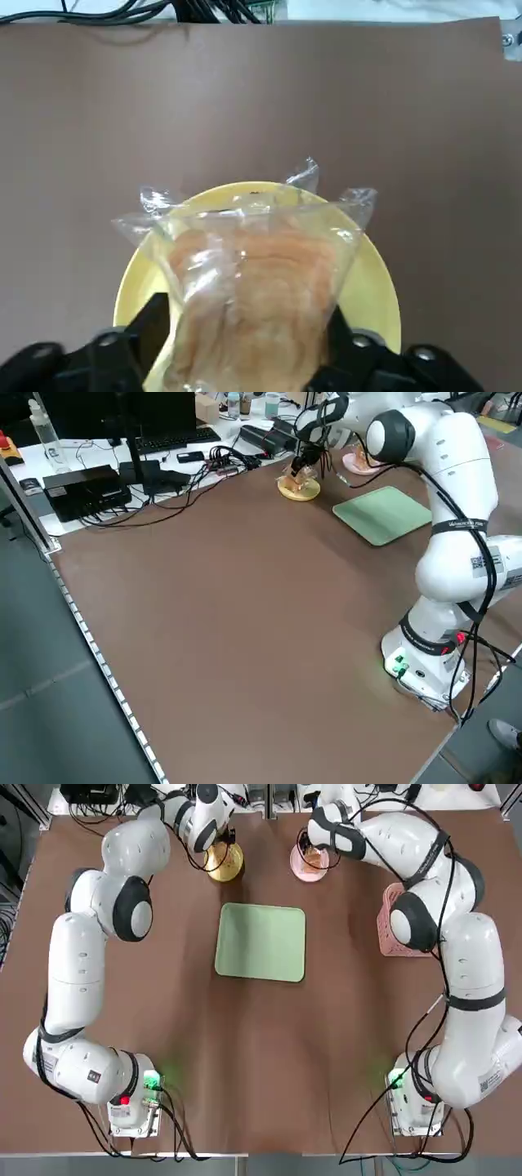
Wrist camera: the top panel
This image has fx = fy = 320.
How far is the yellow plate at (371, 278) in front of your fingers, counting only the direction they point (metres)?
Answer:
0.061 metres forward.
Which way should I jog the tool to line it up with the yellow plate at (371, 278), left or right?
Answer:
Easy: right.
